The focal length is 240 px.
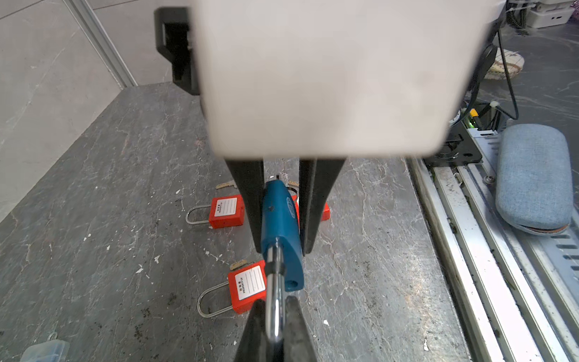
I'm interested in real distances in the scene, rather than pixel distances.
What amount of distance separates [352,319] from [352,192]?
15.5 centimetres

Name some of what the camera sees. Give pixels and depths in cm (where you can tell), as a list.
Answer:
- small brass-coloured key (225,185)
- blue-bodied padlock (280,219): 9.9 cm
- round socket (291,284): 10.9 cm
- dark grey marbled tabletop (103,237): 35.2 cm
- white label (247,287): 26.0 cm

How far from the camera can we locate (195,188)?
39.2cm

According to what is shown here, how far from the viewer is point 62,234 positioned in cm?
36.5

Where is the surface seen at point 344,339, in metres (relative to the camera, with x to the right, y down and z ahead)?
(0.054, 0.146, 0.237)

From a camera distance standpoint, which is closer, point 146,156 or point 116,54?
point 146,156

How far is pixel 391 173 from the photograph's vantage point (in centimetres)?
35.9

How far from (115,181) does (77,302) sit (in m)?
0.21

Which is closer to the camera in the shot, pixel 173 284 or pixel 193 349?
pixel 193 349

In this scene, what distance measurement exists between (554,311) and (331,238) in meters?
0.21

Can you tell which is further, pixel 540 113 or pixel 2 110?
pixel 2 110

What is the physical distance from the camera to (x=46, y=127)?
0.50 meters

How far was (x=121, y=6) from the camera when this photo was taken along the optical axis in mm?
590

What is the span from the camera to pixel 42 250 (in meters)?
0.35

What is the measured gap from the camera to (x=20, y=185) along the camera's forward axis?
443 mm

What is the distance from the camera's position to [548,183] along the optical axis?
0.27 m

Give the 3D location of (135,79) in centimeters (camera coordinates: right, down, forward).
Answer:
(-49.0, -30.0, 72.6)

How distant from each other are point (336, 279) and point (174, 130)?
1.438ft
